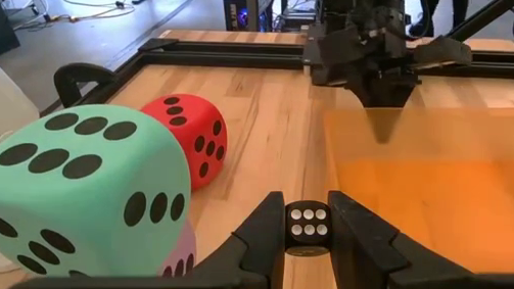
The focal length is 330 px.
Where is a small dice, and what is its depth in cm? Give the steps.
Location: (308, 211)
Endpoints: (308, 200), (308, 255)
Size in the image = 255 − 200 = 55 px
Physical size ≈ 1.6 cm
Distance from the camera = focal length × physical size / size in the image = 330 × 1.6 / 55 = 9.6 cm
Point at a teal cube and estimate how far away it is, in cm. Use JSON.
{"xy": [78, 195], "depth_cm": 14.1}
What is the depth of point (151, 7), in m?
3.868
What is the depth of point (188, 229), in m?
0.257
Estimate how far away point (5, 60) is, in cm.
279.6
